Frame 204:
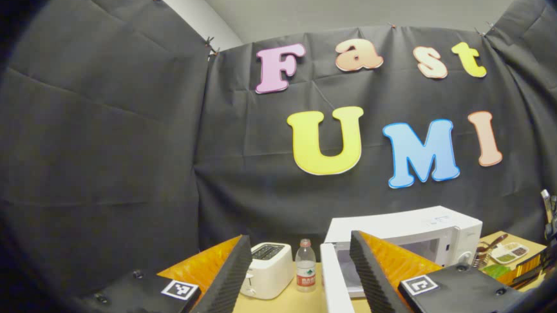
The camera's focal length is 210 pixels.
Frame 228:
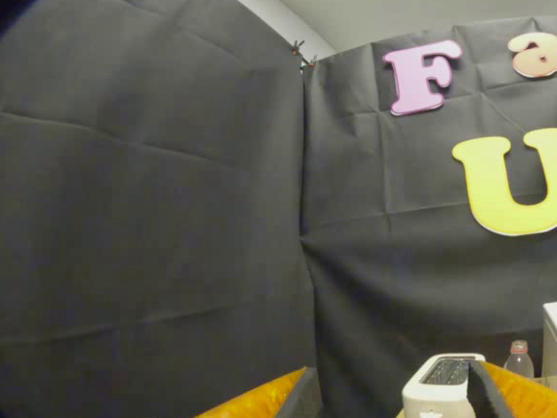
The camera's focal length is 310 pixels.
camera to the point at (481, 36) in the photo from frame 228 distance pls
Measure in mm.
808 millimeters
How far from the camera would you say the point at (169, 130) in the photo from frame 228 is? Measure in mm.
703 millimeters
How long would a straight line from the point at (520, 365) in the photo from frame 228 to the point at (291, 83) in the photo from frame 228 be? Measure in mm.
1229 millimeters
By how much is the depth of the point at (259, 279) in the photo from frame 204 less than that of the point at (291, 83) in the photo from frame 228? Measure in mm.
610 millimeters
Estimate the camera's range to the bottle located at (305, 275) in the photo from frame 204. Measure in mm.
560 millimeters
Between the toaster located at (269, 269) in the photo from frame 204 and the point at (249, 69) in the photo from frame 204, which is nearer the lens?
The toaster located at (269, 269) in the photo from frame 204
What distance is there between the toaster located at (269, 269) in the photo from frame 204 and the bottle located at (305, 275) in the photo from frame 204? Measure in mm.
134 millimeters
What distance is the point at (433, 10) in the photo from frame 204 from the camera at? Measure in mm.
1240 millimeters
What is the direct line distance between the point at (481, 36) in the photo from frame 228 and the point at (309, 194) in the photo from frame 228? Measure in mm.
949 millimeters
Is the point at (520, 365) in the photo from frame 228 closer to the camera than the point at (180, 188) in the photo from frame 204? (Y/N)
Y
